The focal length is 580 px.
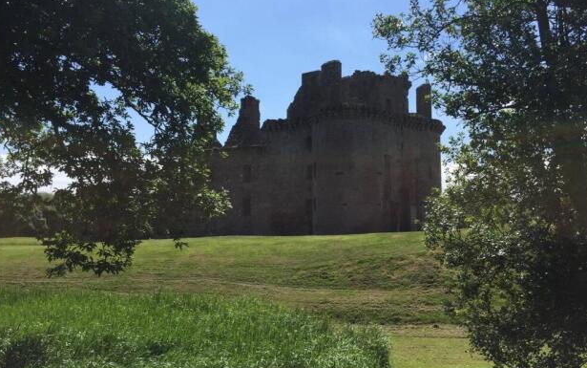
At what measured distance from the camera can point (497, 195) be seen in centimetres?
712

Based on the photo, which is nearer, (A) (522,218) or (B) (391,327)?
(A) (522,218)

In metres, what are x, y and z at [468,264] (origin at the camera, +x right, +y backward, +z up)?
(2.29, -7.58, -1.05)

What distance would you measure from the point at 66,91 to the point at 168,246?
75.0 ft

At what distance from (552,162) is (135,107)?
22.3 feet

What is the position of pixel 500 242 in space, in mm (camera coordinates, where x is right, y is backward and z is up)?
(2587, -7218, -727)

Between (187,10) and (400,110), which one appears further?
(400,110)

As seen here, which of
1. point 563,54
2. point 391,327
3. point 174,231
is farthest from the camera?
point 391,327

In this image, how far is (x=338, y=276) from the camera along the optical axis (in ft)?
74.5

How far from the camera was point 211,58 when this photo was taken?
33.5ft

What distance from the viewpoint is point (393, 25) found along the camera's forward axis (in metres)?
8.01

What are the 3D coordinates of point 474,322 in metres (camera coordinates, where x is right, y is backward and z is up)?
(2.38, -7.58, -1.82)

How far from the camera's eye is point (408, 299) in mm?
19225

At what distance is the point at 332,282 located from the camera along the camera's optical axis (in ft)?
72.7

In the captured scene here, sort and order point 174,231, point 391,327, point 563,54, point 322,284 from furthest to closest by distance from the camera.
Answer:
point 322,284 > point 391,327 > point 174,231 > point 563,54

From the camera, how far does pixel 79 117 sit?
30.1 ft

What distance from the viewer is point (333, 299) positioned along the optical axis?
1986 cm

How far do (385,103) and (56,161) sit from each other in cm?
4035

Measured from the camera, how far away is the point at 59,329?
8.74 metres

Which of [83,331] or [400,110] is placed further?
[400,110]

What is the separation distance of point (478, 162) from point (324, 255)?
1878cm

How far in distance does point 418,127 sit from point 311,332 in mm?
41804

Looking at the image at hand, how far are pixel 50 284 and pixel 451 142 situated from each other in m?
19.8
